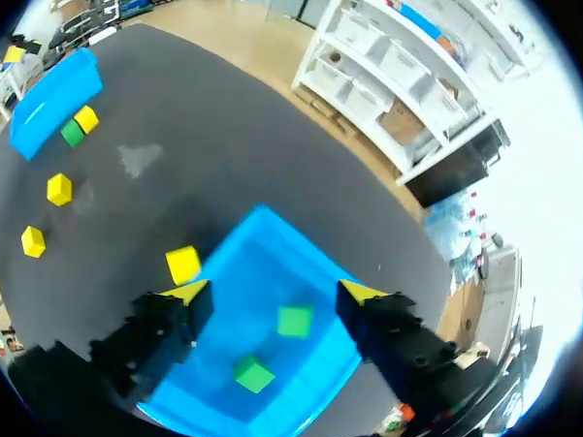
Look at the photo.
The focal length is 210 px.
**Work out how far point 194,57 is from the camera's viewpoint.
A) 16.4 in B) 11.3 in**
B

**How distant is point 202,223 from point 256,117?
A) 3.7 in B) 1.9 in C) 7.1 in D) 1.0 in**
C

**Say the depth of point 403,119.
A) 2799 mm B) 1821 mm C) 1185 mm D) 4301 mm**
C

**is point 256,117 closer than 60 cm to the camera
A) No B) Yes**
B

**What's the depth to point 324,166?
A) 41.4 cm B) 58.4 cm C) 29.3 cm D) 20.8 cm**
C

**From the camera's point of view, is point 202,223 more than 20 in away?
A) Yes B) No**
B

